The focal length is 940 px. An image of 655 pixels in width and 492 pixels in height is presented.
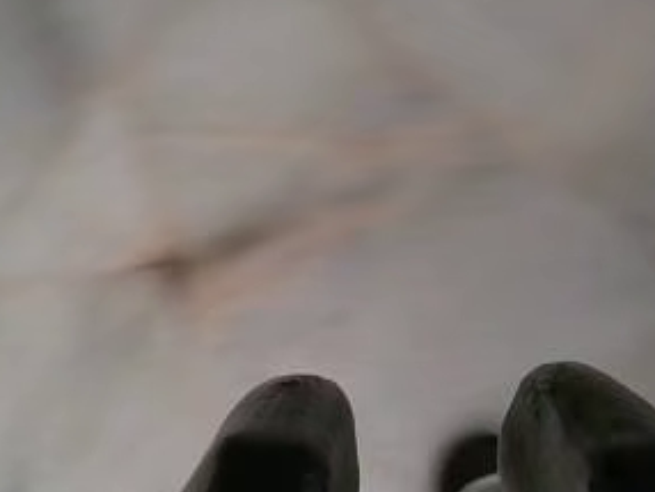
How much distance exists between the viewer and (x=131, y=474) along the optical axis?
69.0cm

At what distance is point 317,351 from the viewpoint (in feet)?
2.217

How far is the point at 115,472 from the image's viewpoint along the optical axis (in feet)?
2.272

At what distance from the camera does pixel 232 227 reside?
0.704 meters

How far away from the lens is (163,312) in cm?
70.2

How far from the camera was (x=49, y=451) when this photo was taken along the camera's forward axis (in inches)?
27.83

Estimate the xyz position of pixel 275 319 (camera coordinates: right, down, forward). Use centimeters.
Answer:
(-3.8, 5.5, 68.4)

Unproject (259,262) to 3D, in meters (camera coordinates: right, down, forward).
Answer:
(-0.050, 0.013, 0.694)

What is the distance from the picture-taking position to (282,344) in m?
0.681

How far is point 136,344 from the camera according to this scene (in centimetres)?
70.3

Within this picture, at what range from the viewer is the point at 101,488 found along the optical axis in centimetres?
69.3
